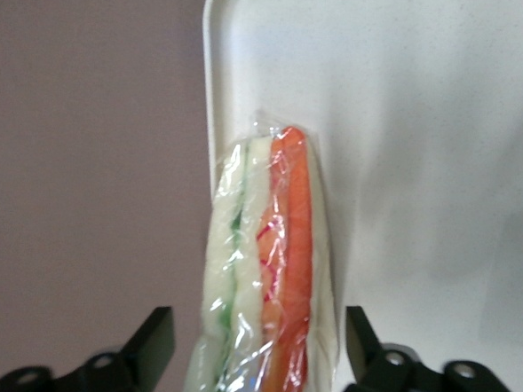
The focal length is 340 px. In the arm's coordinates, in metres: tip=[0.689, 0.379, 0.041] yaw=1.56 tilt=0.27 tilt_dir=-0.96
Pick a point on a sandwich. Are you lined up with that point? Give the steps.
Sandwich: at (266, 276)
Spot straight below the gripper: (262, 313)
Offset right in the picture ≈ 0.005 m
Offset up in the picture ≈ 0.022 m
Picture right, in the arm's axes = (cos(yaw), sin(yaw)) = (cos(1.56), sin(1.56)) = (0.011, 1.000)
Picture up, in the arm's axes = (-sin(yaw), cos(yaw)) = (-1.000, 0.011)
Move = offset right * picture right + offset up * picture up = 0.005 * (0.011, 1.000) + 0.022 * (-1.000, 0.011) = (-0.022, 0.005) m
Goal = tip + move = (0.689, 0.379) + (-0.022, 0.005) = (0.667, 0.384) m
Distance to move = sqrt((-0.022)^2 + 0.005^2) = 0.023 m
Lined up (within 0.02 m)? 0.023 >= 0.02, so no
